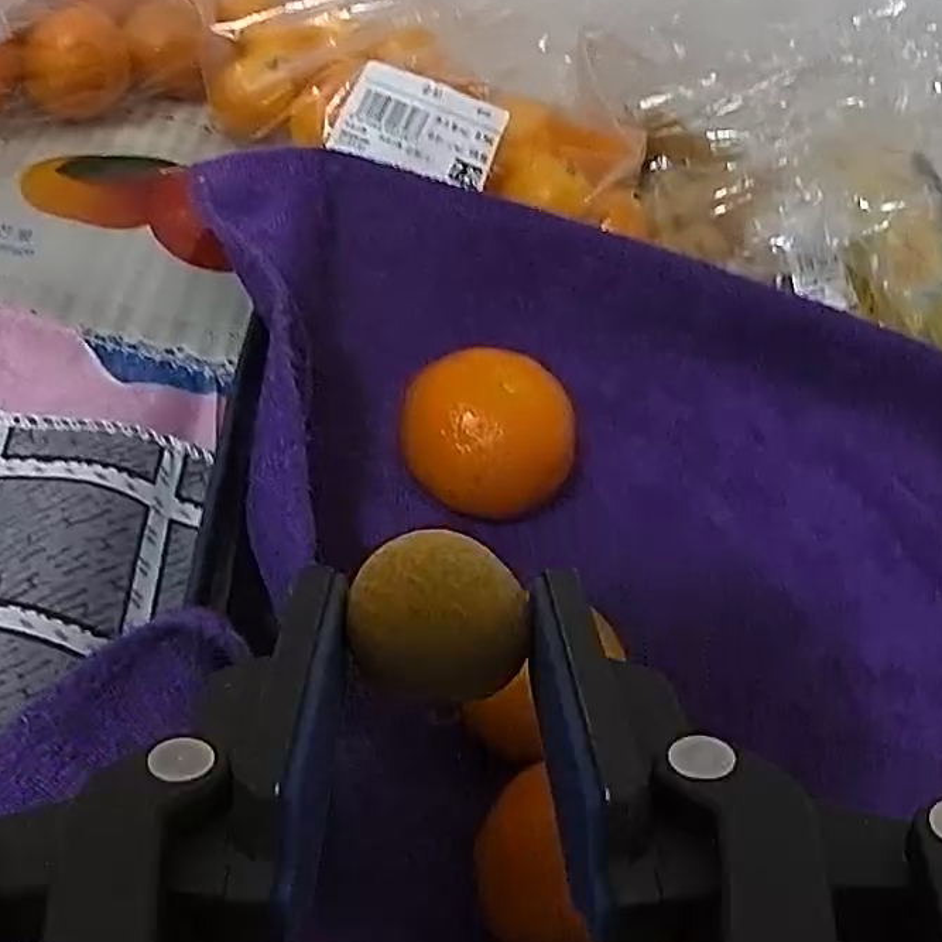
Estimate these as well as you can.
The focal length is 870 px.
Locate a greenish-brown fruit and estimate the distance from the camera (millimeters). <438, 612>, 108 mm
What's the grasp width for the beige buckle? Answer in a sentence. This photo doesn't show any beige buckle.
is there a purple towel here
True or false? True.
